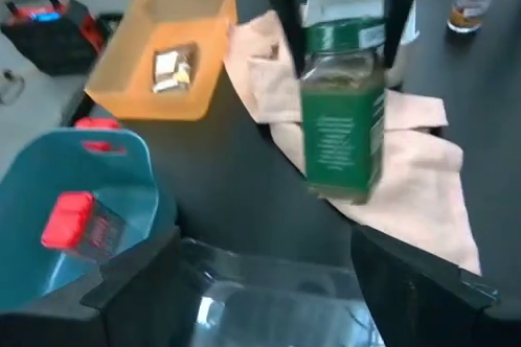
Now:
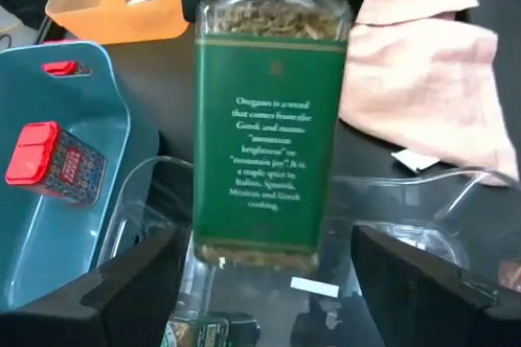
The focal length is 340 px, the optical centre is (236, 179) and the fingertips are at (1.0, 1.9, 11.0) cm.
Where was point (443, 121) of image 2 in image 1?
[421, 218]
